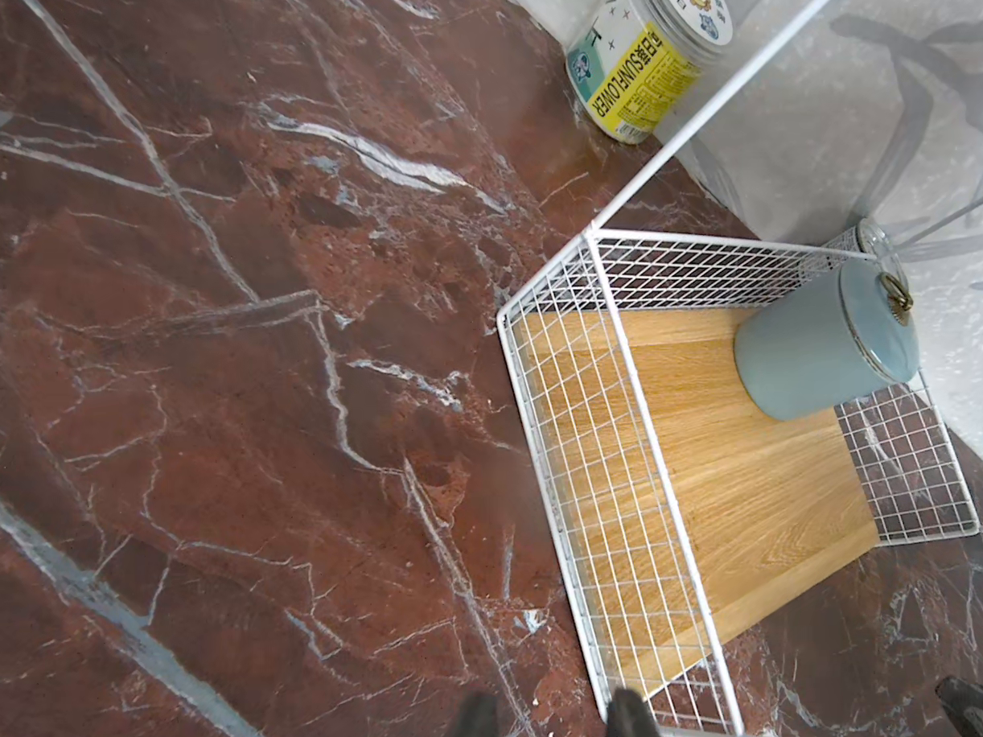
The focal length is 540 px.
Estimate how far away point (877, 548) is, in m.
0.448
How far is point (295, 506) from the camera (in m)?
0.212
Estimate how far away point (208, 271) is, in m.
0.218
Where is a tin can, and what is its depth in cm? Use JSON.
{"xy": [661, 22], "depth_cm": 33.1}
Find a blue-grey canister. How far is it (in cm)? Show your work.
Pixel: (827, 344)
Endpoints: (806, 282), (846, 400)
Span in the image = √((846 - 806)² + (400 - 282)²) = 125 px
Actual span ≈ 7.6 cm
Depth = focal length · actual span / span in the image = 540 · 7.6 / 125 = 32.8 cm
